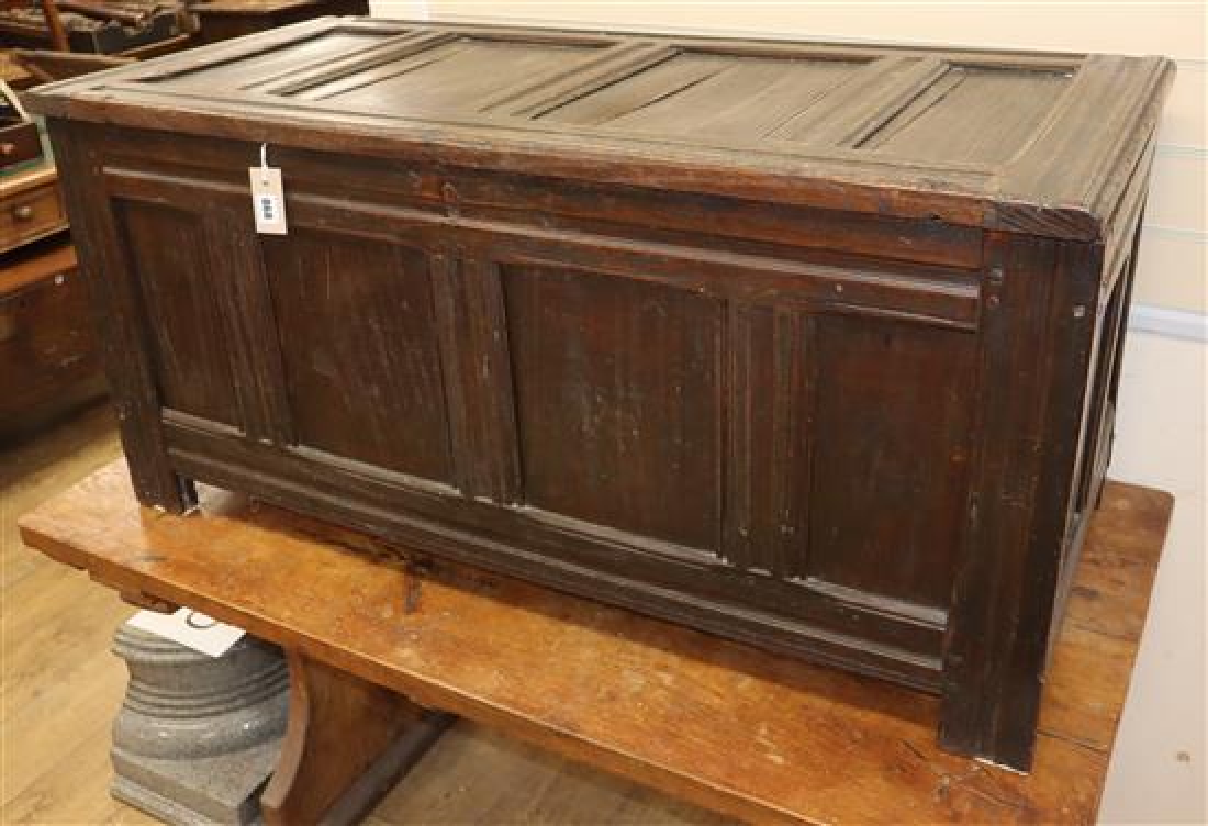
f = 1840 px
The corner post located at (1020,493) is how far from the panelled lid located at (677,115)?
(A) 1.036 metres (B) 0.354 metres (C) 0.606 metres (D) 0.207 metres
C

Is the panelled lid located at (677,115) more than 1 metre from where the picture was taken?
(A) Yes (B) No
A

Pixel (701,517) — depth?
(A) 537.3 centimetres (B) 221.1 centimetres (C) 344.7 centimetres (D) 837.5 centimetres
B

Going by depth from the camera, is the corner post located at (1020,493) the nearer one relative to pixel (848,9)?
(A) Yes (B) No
A

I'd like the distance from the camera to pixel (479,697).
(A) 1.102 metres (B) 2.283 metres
B

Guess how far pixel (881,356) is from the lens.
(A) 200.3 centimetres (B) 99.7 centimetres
A

